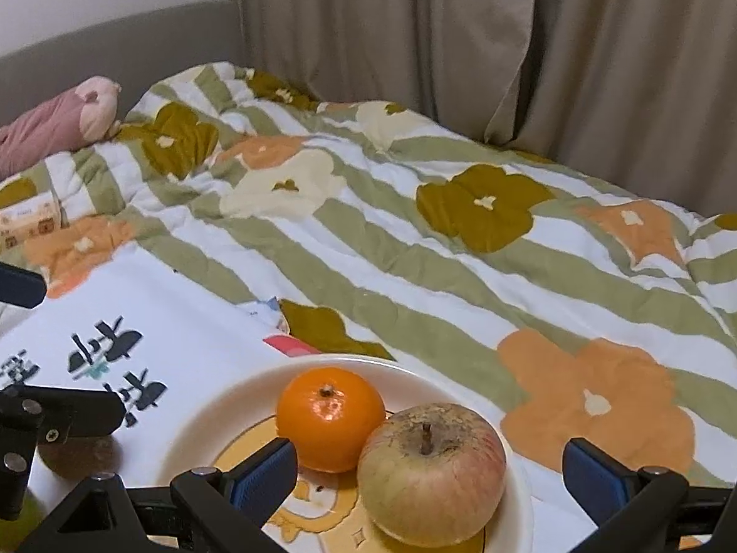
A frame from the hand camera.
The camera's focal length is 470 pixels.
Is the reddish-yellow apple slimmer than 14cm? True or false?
true
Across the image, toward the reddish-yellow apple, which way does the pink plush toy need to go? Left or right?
right
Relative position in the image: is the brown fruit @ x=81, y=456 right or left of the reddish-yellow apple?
left
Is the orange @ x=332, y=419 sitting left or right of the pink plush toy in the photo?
right
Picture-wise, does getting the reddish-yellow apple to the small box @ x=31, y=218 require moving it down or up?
up
